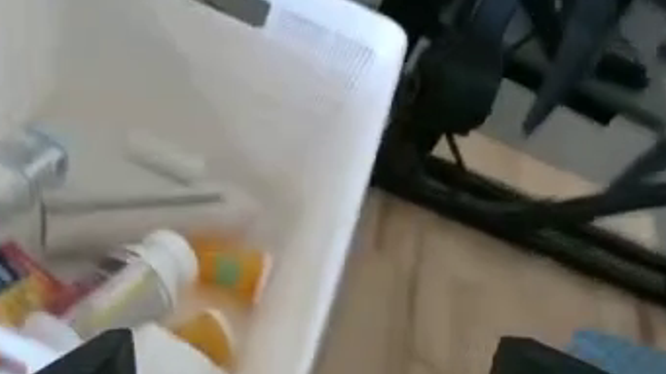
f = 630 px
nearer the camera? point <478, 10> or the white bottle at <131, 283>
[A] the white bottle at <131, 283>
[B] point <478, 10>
[A] the white bottle at <131, 283>
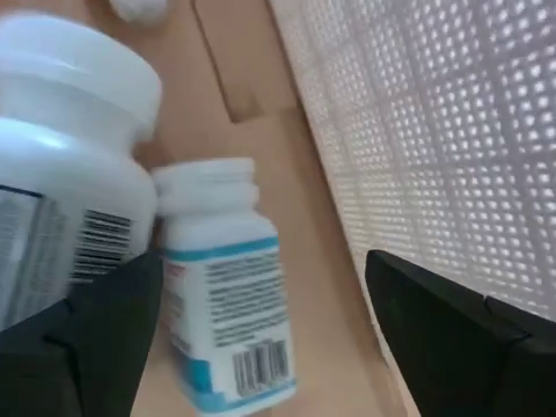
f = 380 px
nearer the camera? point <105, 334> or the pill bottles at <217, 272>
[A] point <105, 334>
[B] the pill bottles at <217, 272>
[A] point <105, 334>
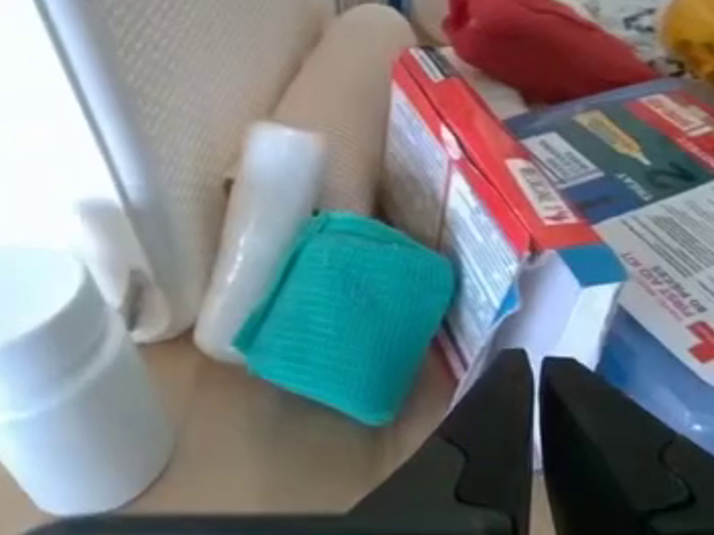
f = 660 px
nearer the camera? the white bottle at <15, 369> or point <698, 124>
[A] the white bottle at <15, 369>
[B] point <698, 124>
[A] the white bottle at <15, 369>
